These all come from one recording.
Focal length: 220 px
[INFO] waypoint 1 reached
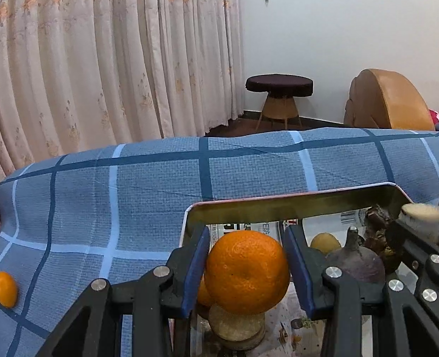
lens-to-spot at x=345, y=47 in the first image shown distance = 1611 mm
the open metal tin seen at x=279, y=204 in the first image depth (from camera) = 175 mm
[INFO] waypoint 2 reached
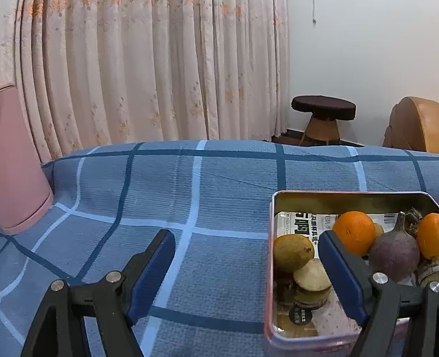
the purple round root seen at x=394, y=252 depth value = 121 mm
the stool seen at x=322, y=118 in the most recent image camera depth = 1739 mm
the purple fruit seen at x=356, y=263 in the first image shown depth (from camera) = 105 mm
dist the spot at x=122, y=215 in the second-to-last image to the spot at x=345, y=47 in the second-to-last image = 2358 mm
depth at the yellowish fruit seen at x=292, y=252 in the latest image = 142 mm
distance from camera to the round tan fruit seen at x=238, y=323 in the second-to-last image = 103 mm
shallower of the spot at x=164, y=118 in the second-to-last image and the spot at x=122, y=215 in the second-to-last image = The spot at x=122, y=215 in the second-to-last image
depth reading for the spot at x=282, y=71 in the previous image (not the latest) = 2093 mm
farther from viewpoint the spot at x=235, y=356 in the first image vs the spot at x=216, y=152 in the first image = The spot at x=216, y=152 in the first image
